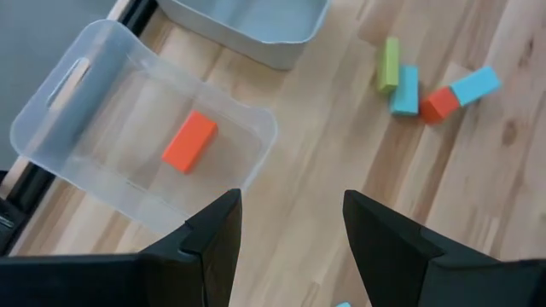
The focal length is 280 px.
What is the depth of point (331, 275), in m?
0.313
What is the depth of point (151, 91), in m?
0.320
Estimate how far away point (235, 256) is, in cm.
9.2
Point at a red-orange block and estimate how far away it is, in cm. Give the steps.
Pixel: (198, 131)
Edge pixels: (174, 166), (207, 118)
Span in pixels = √((207 - 174)² + (166 - 118)²) = 58 px
Actual span ≈ 6.0 cm
Distance = focal length × actual span / span in pixels = 280 × 6.0 / 58 = 29.0 cm
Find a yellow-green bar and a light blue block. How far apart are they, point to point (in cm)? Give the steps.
Yellow-green bar: at (389, 60), depth ≈ 32.6 cm
Light blue block: at (476, 85), depth ≈ 33.3 cm
Difference in the image plane ≈ 11.4 cm
Depth difference = 33.3 - 32.6 = 0.7 cm
Straight-line distance = √(difference in the image plane² + depth difference²) = √(11.4² + 0.7²) = 11.4 cm
